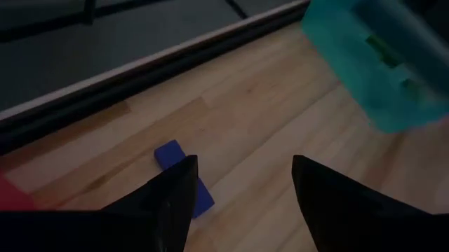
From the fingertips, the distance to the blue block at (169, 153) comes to 5.2 in.
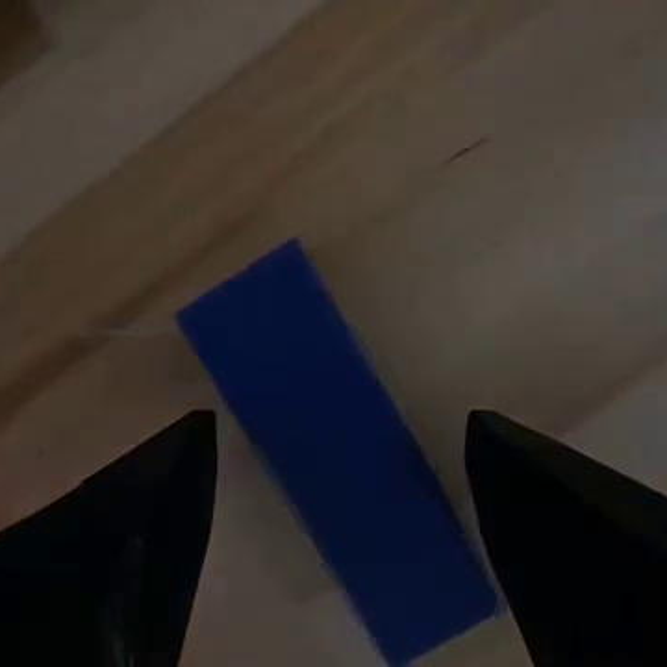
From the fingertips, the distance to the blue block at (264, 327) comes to 1.1 in.
